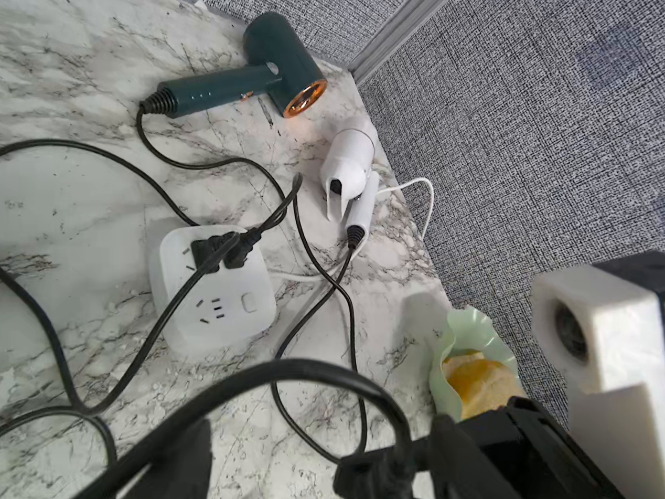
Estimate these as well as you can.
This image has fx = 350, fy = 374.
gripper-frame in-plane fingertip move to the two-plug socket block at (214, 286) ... 3.2 inches to the left, 3.1 inches down
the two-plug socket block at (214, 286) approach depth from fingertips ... 6.8 inches
